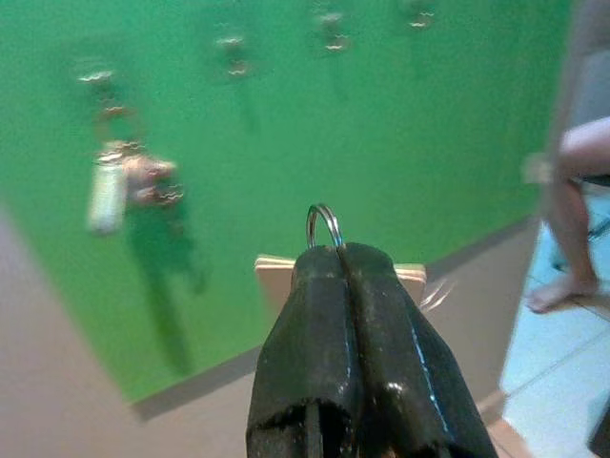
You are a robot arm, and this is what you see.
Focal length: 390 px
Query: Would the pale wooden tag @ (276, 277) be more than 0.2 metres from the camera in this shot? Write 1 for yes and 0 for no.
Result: 0
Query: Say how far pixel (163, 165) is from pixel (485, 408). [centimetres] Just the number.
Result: 86.7
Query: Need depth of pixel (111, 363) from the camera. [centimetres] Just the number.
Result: 36.0
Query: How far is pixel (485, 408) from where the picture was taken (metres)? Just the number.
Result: 0.853
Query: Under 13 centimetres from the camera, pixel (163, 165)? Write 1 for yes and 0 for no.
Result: 0
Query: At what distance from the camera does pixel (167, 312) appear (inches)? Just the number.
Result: 14.3
